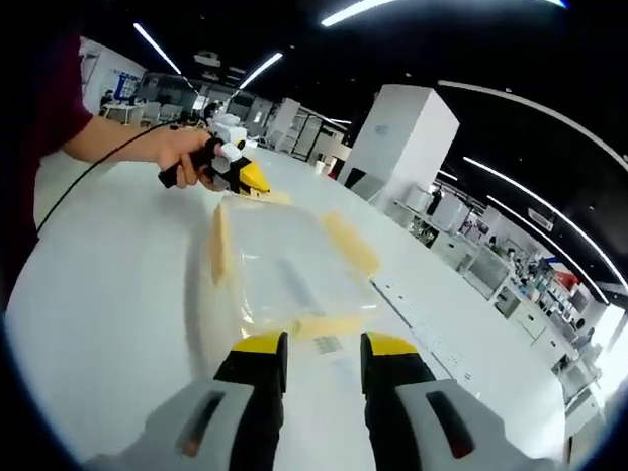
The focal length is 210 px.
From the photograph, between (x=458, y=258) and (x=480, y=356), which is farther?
(x=458, y=258)

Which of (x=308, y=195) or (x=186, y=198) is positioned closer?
(x=186, y=198)

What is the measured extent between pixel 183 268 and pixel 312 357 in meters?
0.179

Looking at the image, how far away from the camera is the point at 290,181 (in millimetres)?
870

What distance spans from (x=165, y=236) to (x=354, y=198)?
1.024 metres

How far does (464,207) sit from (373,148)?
1.580 m

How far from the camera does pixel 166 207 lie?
0.311 metres

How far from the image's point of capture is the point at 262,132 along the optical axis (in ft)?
22.426

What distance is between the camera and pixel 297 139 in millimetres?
6785

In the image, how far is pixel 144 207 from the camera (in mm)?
279

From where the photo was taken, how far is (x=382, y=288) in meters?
0.369

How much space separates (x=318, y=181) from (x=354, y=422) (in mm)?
1131

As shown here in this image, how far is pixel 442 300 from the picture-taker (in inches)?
17.23

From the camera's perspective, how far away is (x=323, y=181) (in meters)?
1.222

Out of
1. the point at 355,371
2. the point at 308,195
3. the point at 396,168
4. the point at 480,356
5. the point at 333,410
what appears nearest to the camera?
the point at 333,410

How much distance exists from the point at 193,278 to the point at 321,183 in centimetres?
98.2

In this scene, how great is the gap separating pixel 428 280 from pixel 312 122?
7.243 meters

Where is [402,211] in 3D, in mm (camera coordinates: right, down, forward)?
(1362, -373, 3054)

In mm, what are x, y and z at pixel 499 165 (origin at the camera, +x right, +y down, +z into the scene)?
(3972, -1585, 3106)

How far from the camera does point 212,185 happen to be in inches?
11.86

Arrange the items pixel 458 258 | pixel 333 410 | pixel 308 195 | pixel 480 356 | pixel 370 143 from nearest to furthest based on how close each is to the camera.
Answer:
pixel 333 410 < pixel 480 356 < pixel 308 195 < pixel 458 258 < pixel 370 143

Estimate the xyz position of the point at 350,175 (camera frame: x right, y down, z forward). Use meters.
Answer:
(0.515, -0.865, 2.931)

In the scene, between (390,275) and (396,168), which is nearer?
(390,275)
